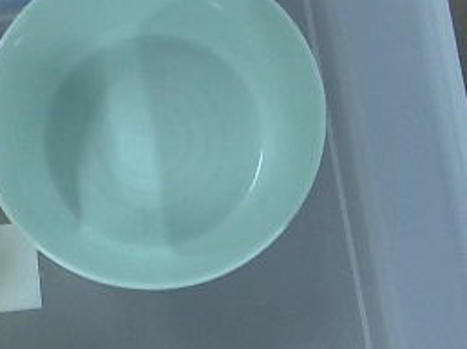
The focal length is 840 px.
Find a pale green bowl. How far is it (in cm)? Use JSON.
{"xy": [154, 103], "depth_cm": 33.0}
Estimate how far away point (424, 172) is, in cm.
26.9
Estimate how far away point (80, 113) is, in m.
0.33
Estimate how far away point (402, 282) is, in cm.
30.8
